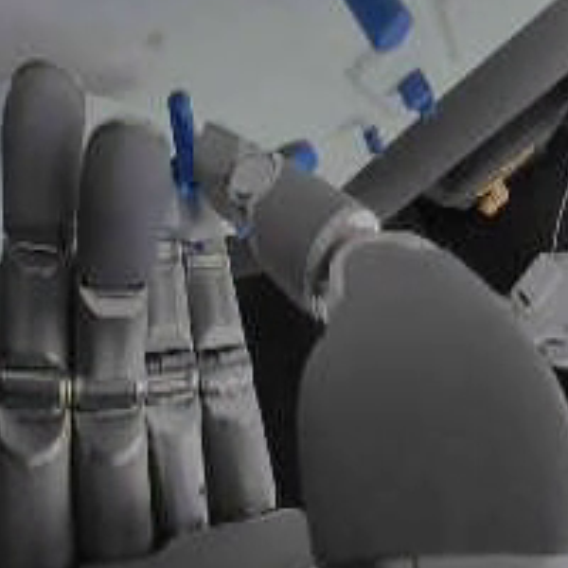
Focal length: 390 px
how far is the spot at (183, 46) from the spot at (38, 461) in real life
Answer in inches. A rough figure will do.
Approx. 5 inches.
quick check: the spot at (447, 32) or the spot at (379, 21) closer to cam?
The spot at (379, 21).
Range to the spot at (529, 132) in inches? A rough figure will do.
Approx. 51 inches.
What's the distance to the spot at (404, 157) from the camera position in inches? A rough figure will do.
Approx. 19 inches.
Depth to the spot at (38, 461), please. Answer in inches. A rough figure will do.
Approx. 3 inches.
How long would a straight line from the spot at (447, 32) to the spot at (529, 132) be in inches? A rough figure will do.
Approx. 55 inches.
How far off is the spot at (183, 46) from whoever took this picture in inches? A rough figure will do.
Approx. 5 inches.
